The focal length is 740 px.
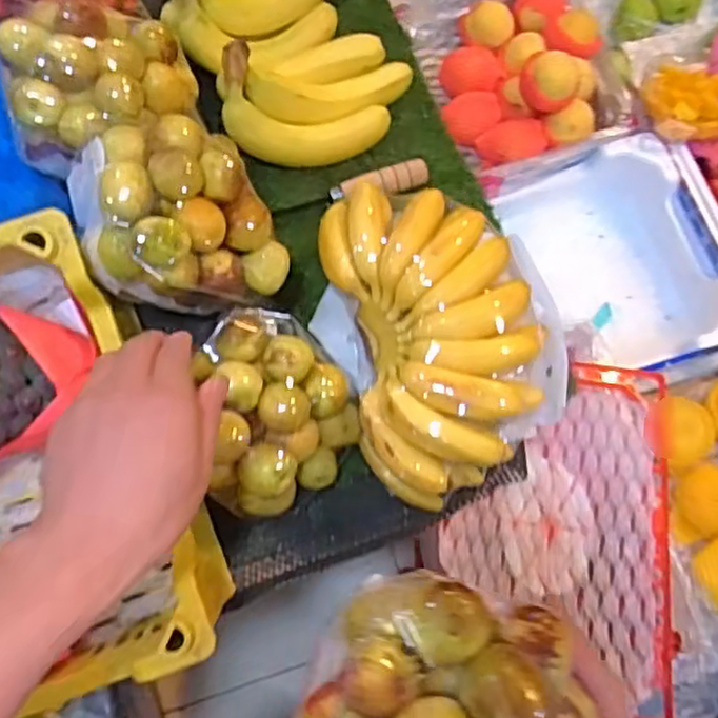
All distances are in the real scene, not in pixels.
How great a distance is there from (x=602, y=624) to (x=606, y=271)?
2.003 feet

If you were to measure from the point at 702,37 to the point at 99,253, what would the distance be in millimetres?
1326

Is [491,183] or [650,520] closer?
[650,520]

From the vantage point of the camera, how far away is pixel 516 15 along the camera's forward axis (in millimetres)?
1298

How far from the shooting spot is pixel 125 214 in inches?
19.06

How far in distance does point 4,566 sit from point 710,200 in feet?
3.756

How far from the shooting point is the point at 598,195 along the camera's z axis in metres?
1.240

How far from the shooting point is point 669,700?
2.807 ft

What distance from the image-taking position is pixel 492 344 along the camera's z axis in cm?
56.0

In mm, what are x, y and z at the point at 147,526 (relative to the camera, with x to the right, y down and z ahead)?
(-104, 82, 363)

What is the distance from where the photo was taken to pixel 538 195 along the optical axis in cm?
125.8

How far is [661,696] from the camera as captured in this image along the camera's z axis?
0.857 meters

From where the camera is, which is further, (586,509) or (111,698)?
(111,698)

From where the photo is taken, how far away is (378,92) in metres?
0.722

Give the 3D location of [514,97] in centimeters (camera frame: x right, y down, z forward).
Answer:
(25.3, -42.6, 120.4)

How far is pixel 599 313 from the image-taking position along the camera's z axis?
1.231 metres

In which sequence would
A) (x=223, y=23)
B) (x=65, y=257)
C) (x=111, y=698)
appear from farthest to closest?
1. (x=111, y=698)
2. (x=223, y=23)
3. (x=65, y=257)

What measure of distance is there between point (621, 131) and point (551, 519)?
0.649 meters

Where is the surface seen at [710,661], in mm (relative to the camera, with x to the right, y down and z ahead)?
(427, 368, 900)

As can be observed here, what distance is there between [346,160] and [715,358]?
0.640 m

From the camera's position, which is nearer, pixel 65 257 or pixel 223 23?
pixel 65 257

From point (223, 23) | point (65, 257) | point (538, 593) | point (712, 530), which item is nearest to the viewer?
point (65, 257)

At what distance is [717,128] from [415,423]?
916mm
